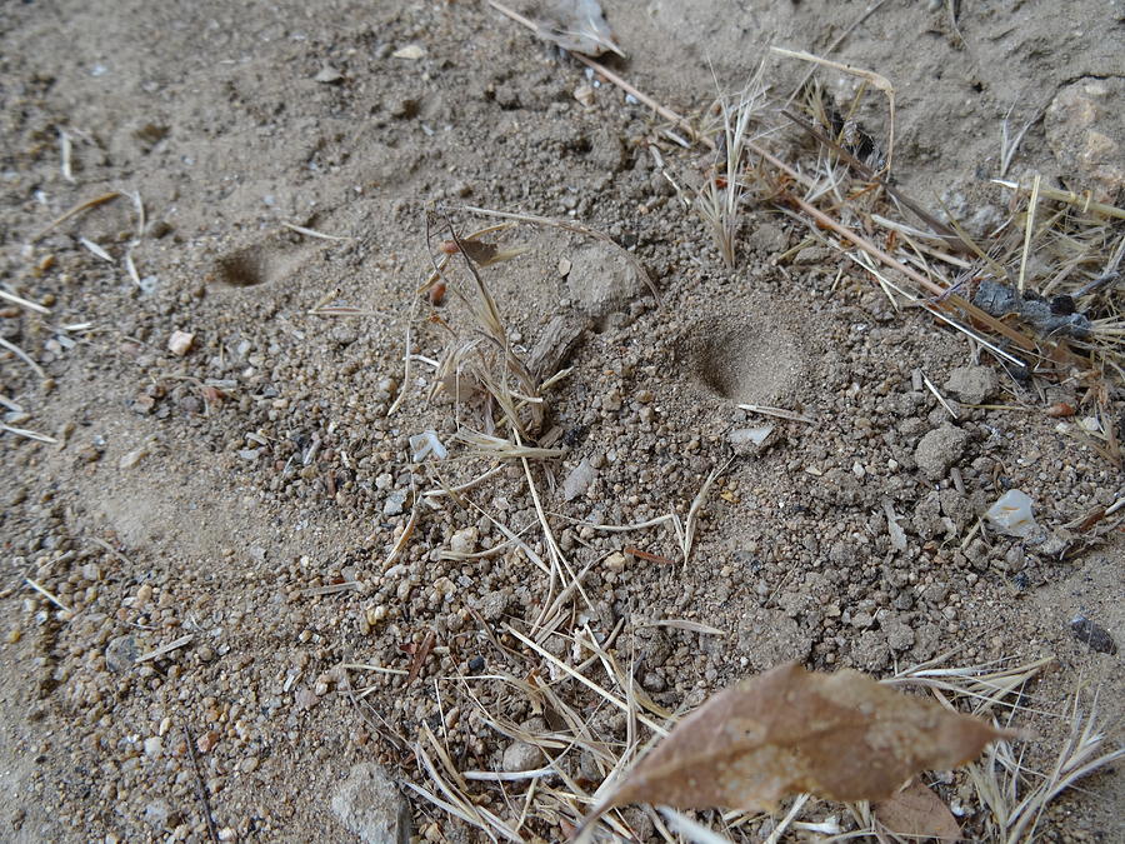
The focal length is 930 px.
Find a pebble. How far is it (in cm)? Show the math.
Location: (603, 279)
Edges: (570, 265), (641, 294)
Span in pixels = √((641 - 570)² + (294 - 265)²) = 77 px
True span ≈ 1.9 cm
Depth = focal length × true span / span in pixels = 930 × 1.9 / 77 = 22.9 cm
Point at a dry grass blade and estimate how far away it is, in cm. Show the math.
Location: (731, 154)
Edges: (724, 261), (759, 64)
Span in pixels = √((759 - 724)² + (261 - 64)²) = 200 px
True span ≈ 5.4 cm
Depth = focal length × true span / span in pixels = 930 × 5.4 / 200 = 25.1 cm
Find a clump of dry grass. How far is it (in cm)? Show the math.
Location: (484, 354)
Edges: (444, 224), (516, 444)
Span in pixels = √((516 - 444)² + (444 - 224)²) = 231 px
True span ≈ 5.5 cm
Depth = focal length × true span / span in pixels = 930 × 5.5 / 231 = 22.1 cm
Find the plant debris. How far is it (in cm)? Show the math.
Location: (801, 743)
Edges: (610, 792), (1008, 732)
Span in pixels = √((1008 - 610)² + (792 - 732)²) = 402 px
True span ≈ 6.5 cm
Depth = focal length × true span / span in pixels = 930 × 6.5 / 402 = 15.0 cm
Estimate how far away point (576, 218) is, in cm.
24.8
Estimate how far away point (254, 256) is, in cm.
25.7
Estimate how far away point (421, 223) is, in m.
0.254
